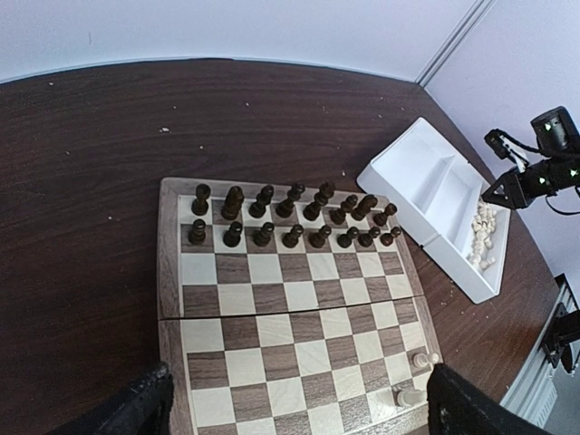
### tcp to the board at pixel (x=283, y=340) along the approach axis, how far
Measure in cm. Number only.
12.4

### Lateral offset, tool tip to the board at pixel (x=283, y=340)? Measure in cm. Number only. Use signs: + is left.
1.5

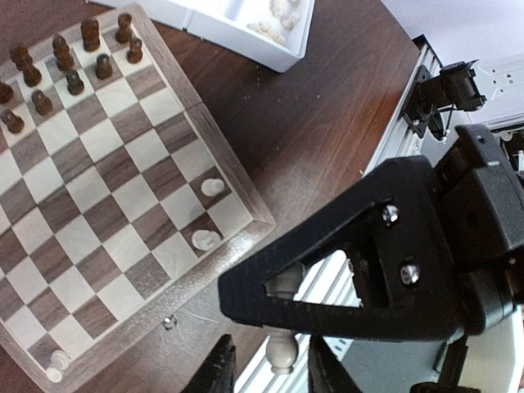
### tcp to the white plastic tray at pixel (x=219, y=20) along the approach axis, how far
Measure in cm. Number only.
23.7

### Lateral offset, tool tip to the white plastic tray at pixel (x=219, y=20)? Measure in cm. Number only. Positive means left.
5.7

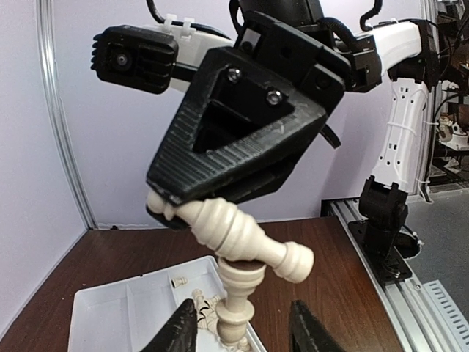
### tcp to the white plastic tray at pixel (x=118, y=317) along the approach axis, how far
Measure in cm. Number only.
15.8

### Lateral offset, tool tip to the white plastic tray at pixel (x=118, y=317)? Measure in cm. Number only. Count left as positive.
21.6

